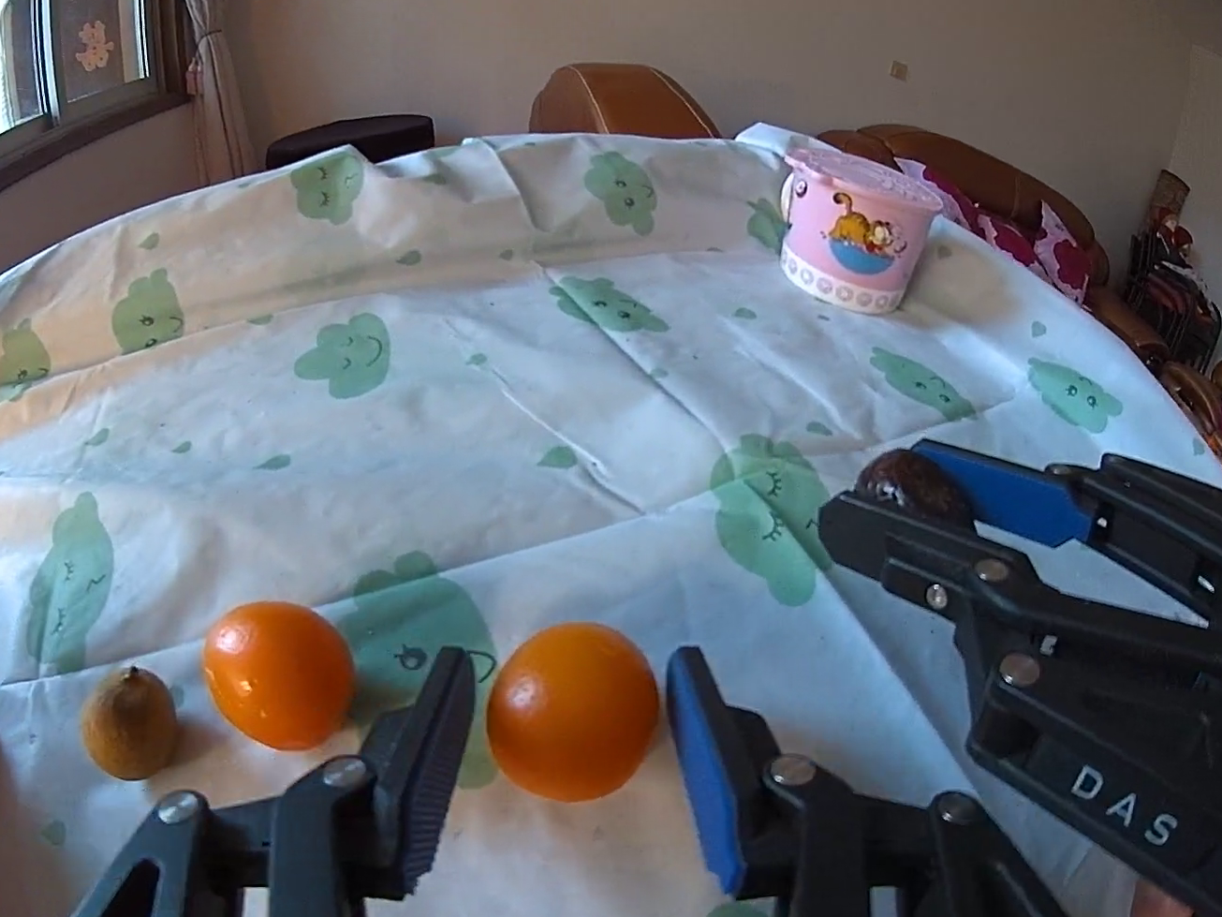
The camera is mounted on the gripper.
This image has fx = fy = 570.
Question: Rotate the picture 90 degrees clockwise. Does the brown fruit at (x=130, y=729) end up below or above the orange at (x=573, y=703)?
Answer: above

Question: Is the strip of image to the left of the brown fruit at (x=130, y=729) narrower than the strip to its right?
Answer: yes

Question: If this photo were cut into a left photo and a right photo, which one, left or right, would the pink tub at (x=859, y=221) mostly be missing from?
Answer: left

